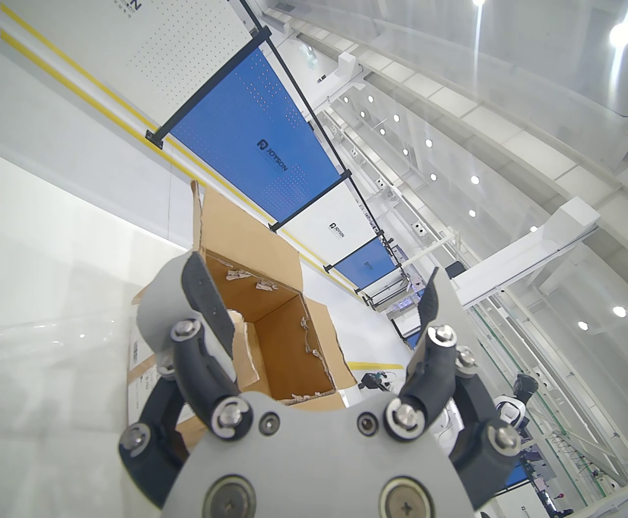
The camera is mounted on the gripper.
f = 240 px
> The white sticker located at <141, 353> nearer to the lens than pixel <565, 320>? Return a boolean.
true
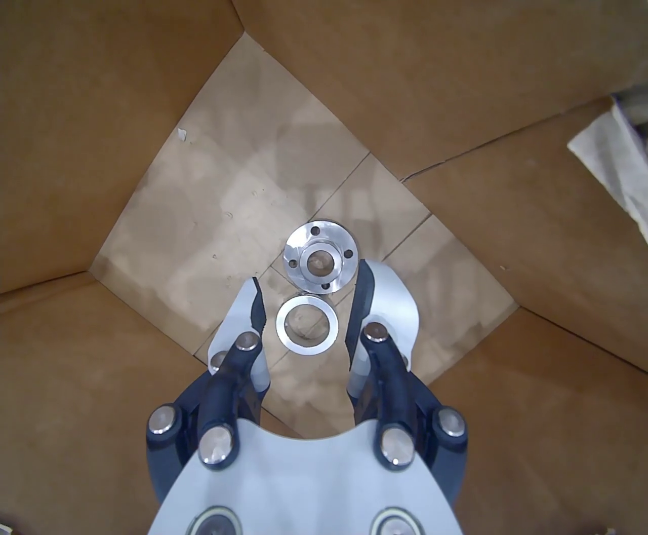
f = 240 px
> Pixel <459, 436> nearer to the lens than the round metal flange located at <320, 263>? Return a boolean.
true
